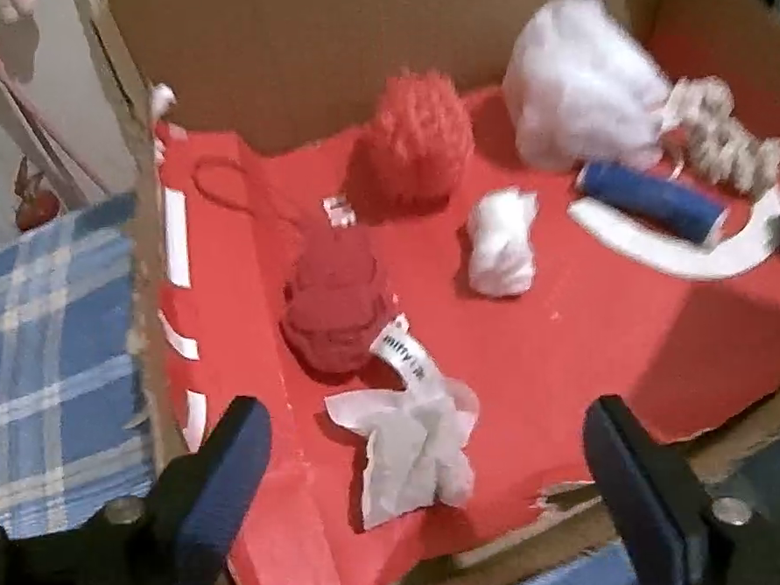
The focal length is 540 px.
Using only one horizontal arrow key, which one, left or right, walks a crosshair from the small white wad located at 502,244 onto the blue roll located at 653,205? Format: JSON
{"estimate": "right"}
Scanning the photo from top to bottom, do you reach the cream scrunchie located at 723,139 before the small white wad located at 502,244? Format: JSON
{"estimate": "yes"}
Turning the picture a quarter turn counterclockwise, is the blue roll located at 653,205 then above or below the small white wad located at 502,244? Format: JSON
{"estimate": "above"}
